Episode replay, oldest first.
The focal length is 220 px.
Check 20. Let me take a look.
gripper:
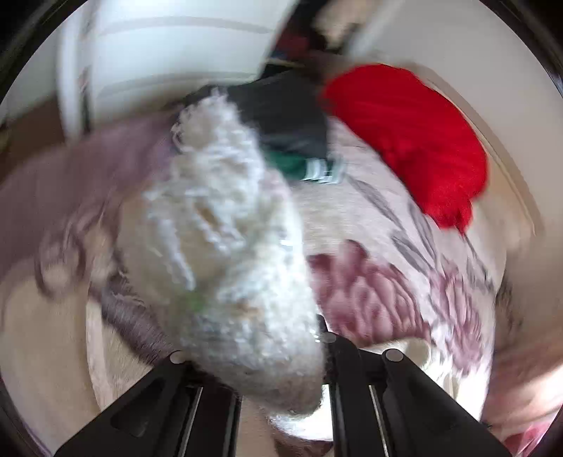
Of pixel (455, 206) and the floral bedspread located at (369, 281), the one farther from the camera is pixel (455, 206).
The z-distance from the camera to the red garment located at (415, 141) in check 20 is 0.69 m.
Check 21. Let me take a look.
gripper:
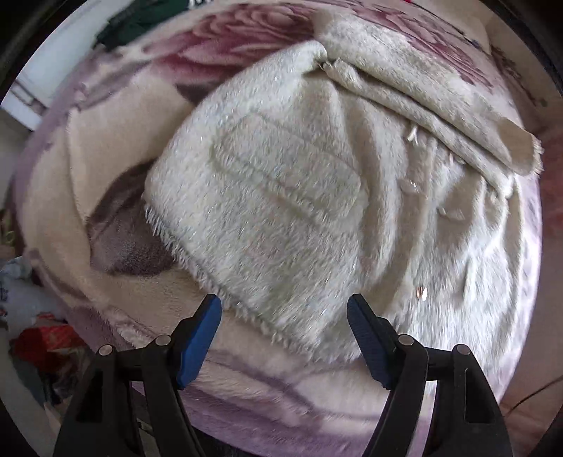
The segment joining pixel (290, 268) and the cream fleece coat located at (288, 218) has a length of 0.04 m.
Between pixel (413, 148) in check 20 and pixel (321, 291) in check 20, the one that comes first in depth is pixel (321, 291) in check 20.
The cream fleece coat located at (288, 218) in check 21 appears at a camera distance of 0.19 m.
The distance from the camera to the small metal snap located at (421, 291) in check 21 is 0.19 m.
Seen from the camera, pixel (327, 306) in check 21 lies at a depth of 0.18 m.
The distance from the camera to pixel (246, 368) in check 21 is 0.18 m.
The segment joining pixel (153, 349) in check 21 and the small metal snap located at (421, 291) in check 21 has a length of 0.24 m.
